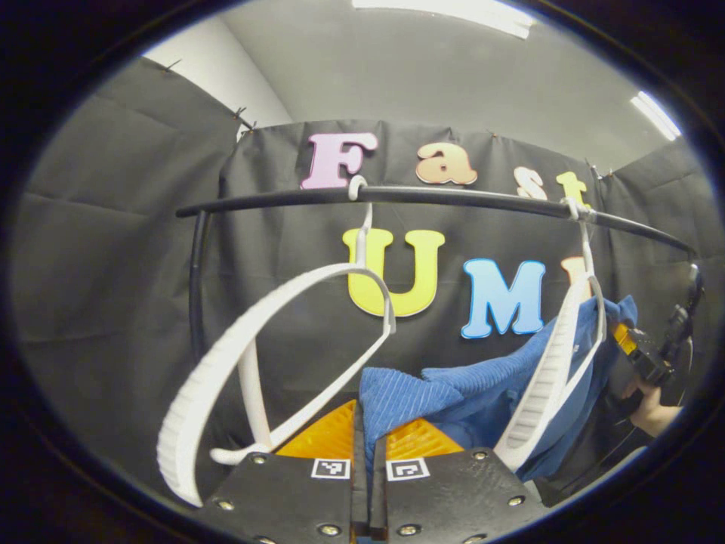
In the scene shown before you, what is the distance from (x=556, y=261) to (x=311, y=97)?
2.517m

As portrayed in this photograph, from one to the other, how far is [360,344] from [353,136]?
906 millimetres

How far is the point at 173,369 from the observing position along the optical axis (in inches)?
19.26

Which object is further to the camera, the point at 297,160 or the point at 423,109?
the point at 423,109

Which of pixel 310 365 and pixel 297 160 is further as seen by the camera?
pixel 297 160

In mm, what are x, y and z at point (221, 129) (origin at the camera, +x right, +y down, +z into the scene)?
(-674, -773, 811)

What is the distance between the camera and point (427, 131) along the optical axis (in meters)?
0.869

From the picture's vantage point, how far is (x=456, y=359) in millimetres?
696

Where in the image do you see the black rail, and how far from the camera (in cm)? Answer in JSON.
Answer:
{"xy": [428, 195], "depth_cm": 21.0}

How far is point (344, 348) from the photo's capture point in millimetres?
680

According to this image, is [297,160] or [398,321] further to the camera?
[297,160]

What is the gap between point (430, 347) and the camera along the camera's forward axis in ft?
2.317

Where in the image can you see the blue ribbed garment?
(414, 397)

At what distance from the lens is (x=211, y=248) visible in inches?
30.42

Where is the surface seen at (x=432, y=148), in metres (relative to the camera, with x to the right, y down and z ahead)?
(0.286, -0.582, 0.850)

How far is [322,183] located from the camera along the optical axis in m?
0.838

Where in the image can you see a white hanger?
(556, 363)

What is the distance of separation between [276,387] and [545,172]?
150.4 centimetres

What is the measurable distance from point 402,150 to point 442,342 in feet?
2.723

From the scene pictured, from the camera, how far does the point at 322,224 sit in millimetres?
807
